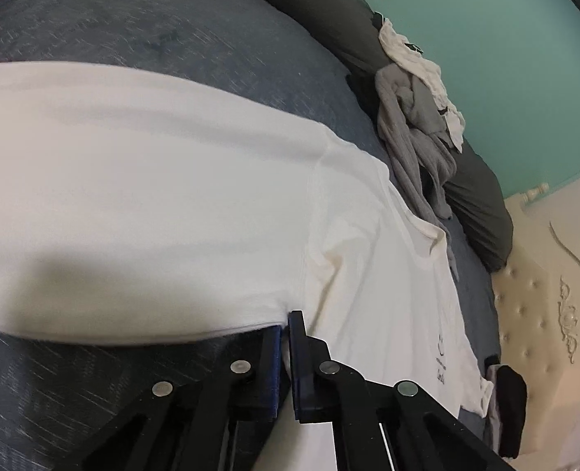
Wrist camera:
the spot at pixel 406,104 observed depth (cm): 44.7
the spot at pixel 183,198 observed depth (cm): 11.0
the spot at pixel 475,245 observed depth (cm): 82.5
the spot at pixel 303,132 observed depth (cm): 19.8
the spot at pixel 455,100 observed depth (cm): 70.8
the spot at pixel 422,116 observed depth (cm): 46.5
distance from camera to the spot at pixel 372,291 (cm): 19.9
